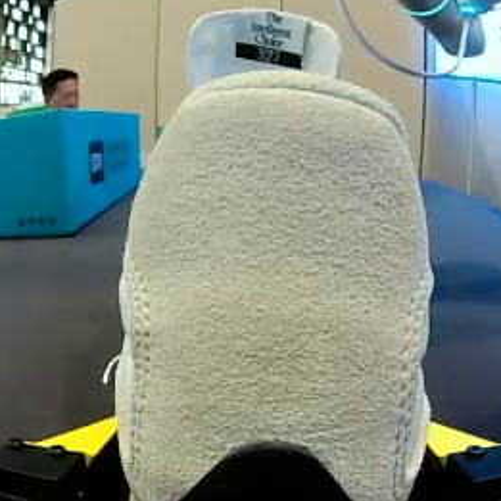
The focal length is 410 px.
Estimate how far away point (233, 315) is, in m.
0.072
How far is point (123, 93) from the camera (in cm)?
231.5
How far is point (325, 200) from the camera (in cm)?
7.3
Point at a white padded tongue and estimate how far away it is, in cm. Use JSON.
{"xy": [275, 286], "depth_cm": 7.2}
